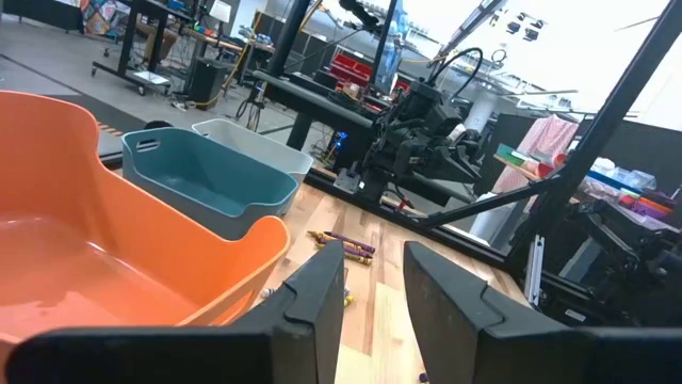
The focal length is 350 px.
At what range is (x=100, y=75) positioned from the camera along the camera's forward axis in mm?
3795

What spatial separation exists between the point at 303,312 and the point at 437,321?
34mm

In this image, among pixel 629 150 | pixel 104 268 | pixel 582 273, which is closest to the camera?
pixel 104 268

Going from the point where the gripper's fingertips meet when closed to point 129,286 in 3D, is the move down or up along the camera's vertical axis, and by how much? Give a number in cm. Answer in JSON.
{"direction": "down", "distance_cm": 6.2}

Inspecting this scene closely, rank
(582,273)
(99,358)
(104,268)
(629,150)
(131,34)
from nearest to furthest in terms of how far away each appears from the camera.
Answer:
1. (99,358)
2. (104,268)
3. (582,273)
4. (629,150)
5. (131,34)

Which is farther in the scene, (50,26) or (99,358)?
(50,26)

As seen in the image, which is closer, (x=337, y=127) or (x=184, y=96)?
(x=337, y=127)

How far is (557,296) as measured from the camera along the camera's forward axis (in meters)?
0.766

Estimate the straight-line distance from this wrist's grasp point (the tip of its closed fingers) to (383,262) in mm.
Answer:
467

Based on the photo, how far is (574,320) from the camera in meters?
0.768

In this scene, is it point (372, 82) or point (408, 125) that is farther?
point (372, 82)

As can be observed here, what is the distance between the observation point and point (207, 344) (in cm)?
3.5

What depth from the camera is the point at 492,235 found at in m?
3.488

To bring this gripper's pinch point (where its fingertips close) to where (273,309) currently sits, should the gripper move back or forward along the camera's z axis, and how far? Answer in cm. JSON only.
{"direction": "back", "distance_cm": 4.6}

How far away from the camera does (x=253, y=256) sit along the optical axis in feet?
0.921

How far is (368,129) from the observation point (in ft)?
3.471

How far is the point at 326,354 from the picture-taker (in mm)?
68

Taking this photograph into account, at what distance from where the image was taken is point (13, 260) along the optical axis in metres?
0.279

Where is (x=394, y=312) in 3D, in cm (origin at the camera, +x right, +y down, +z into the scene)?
(6.6, 15.1, 44.7)

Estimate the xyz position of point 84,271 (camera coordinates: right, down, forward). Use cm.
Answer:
(-22.6, 6.6, 29.8)

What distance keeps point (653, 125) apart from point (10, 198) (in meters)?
3.414

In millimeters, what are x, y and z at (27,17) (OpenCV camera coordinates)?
(-3927, -2199, 4250)

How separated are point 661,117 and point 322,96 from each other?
9.544 ft

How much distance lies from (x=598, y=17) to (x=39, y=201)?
4693 mm

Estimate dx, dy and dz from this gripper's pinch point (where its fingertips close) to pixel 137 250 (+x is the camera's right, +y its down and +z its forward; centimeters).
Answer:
(-20.2, 3.2, 20.9)

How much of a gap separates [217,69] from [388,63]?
3.595 m

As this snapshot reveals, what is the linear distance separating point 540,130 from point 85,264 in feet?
15.114
